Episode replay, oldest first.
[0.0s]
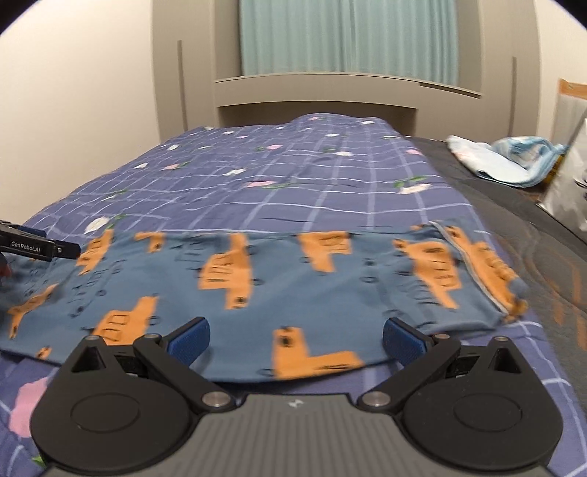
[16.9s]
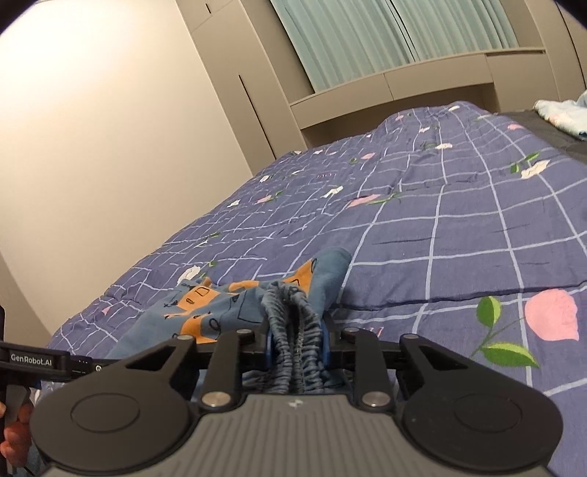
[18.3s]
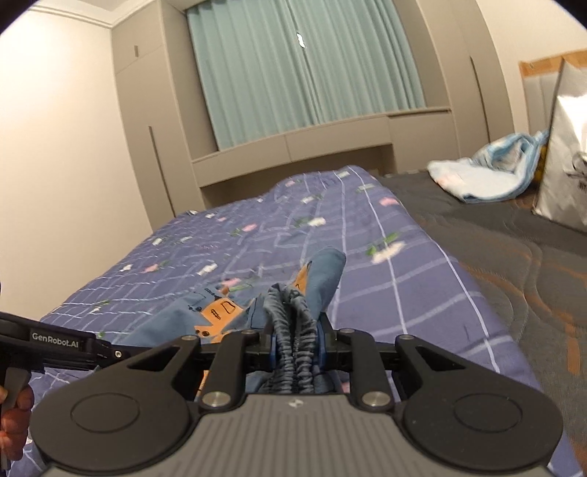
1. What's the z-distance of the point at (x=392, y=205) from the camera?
About 51 cm.
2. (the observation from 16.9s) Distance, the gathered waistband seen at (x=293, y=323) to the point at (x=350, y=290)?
About 9 cm.
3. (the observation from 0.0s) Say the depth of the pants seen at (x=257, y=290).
About 21 cm.
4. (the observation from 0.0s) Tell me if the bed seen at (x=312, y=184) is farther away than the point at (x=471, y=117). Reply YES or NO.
NO.
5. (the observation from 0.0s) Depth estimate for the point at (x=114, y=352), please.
About 7 cm.
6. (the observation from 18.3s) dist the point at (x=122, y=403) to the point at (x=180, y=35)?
About 271 cm.
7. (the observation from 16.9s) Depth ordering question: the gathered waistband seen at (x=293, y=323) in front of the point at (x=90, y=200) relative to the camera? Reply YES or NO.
YES.
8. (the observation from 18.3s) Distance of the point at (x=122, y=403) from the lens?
About 5 cm.
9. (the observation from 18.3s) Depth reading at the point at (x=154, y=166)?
About 183 cm.
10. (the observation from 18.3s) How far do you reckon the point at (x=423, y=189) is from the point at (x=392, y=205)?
About 41 cm.
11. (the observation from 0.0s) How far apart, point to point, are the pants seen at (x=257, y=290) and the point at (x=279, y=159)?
About 41 cm.
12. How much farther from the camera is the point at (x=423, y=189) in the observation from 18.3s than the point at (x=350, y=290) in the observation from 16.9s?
62 cm.
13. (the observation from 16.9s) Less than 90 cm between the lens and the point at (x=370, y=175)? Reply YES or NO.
YES.
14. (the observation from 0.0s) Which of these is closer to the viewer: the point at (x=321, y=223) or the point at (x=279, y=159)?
The point at (x=321, y=223).
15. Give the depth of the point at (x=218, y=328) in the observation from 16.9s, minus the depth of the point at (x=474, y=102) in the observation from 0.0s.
-117 cm.
